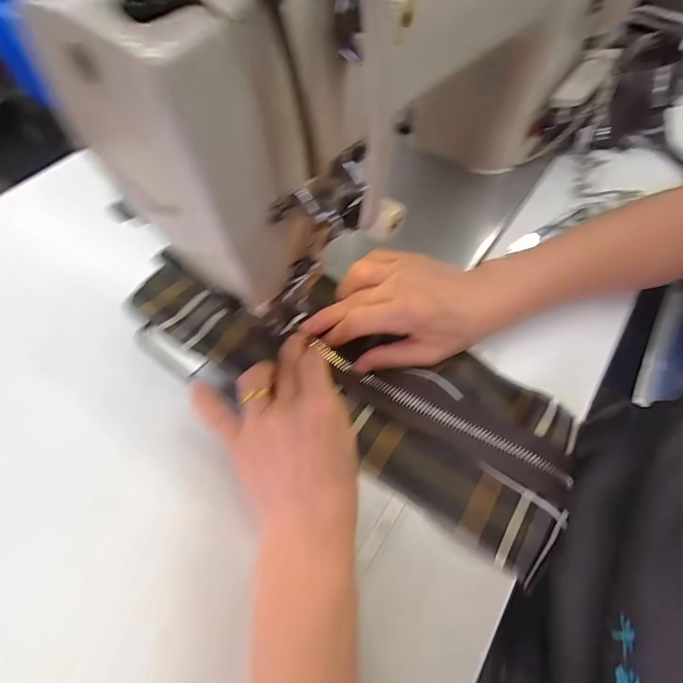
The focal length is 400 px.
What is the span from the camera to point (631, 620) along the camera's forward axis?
0.190 meters

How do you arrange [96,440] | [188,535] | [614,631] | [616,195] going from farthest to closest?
[616,195] > [96,440] > [188,535] > [614,631]

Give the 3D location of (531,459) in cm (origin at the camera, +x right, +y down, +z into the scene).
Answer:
(11.9, 7.3, 25.3)

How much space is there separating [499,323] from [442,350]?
0.047m

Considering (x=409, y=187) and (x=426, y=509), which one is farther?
(x=409, y=187)

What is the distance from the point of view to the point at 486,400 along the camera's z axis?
275 millimetres

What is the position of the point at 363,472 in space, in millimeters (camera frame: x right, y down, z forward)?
(14, 83, 260)

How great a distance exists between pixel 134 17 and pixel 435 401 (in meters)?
0.238

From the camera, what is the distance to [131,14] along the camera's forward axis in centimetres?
10.6

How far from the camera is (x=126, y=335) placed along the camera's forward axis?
30.9 centimetres

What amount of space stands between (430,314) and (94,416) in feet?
0.783

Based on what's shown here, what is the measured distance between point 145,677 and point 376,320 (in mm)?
223

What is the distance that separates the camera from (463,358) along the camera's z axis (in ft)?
0.949

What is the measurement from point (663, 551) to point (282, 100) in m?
0.251

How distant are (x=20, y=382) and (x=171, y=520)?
16.3 centimetres

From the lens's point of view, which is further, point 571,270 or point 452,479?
point 571,270

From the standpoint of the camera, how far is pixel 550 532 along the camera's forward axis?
9.72 inches

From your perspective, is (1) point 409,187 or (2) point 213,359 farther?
(1) point 409,187

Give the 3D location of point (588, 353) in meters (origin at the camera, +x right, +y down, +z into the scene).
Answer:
(0.185, 0.009, 0.297)

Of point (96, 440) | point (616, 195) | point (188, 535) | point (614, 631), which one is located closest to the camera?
point (614, 631)

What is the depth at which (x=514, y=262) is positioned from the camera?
0.975 ft

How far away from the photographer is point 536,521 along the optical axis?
0.244 m

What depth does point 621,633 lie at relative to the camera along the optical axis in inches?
7.63
